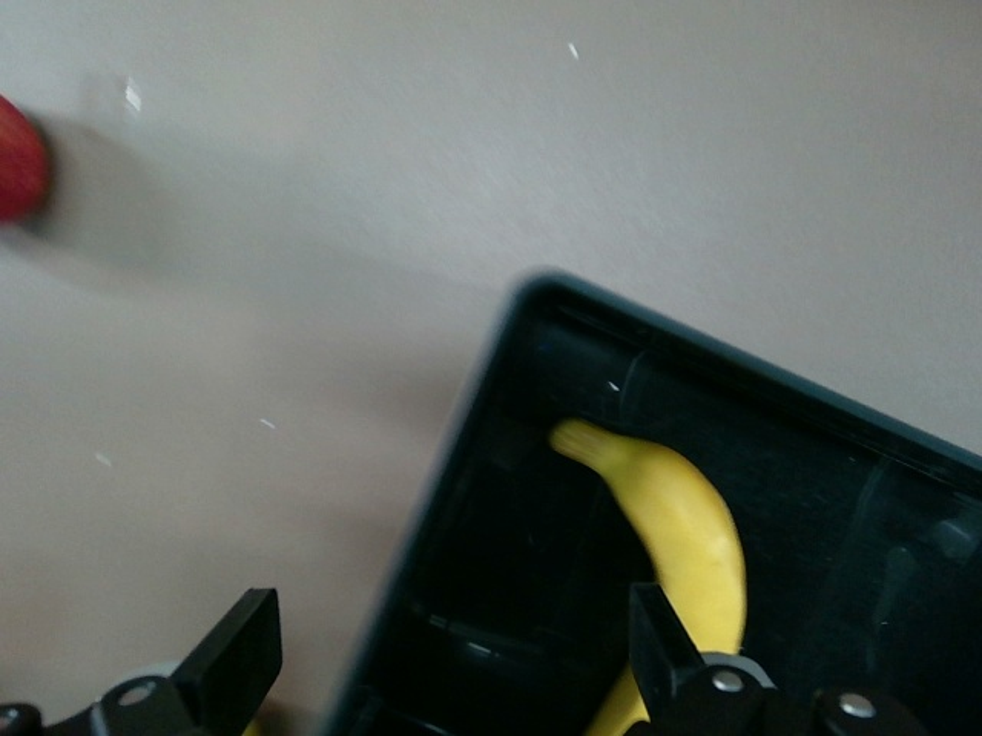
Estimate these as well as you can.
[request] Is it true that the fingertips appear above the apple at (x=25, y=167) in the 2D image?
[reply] No.
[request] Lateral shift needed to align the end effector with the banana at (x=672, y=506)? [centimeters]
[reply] I'd say 8.4 centimeters right.
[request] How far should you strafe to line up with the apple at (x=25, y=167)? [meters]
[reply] Just about 0.199 meters left.
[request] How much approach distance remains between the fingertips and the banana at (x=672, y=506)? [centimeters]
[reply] 8.4 centimeters forward.
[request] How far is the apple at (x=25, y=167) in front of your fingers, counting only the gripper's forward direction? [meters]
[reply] Still 0.111 meters.
